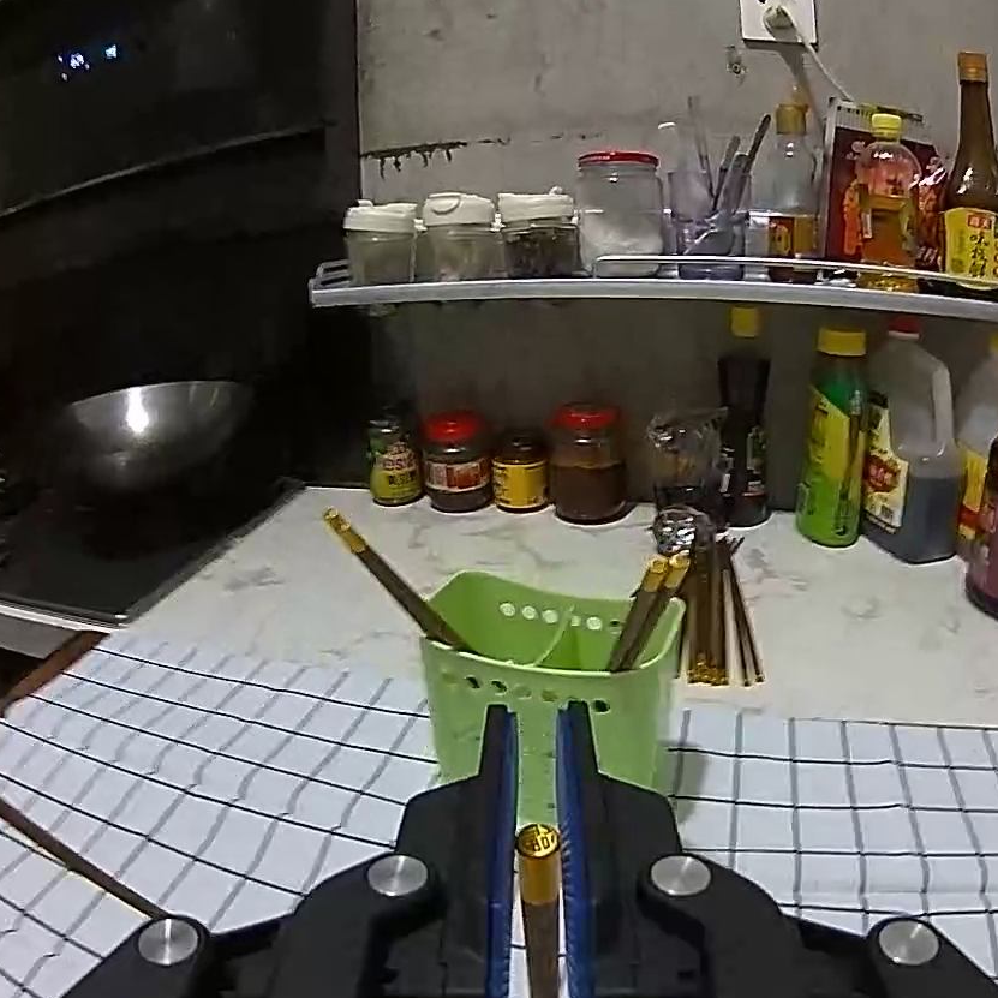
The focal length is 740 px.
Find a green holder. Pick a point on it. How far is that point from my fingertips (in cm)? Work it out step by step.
Where the fingertips would meet: pixel (539, 751), depth ≈ 12.9 cm
Green holder: pixel (539, 679), depth ≈ 38.1 cm
Ahead = object depth - fingertip depth = 38.1 - 12.9 = 25.2 cm
Right of the fingertips ≈ 0.2 cm
Down from the fingertips ≈ 3.2 cm
Straight-line distance = sqrt(ahead^2 + right^2 + down^2) = sqrt(25.2^2 + 0.2^2 + 3.2^2) = 25.4 cm
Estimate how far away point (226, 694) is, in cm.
56.5
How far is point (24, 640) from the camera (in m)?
0.708
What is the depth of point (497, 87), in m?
0.762
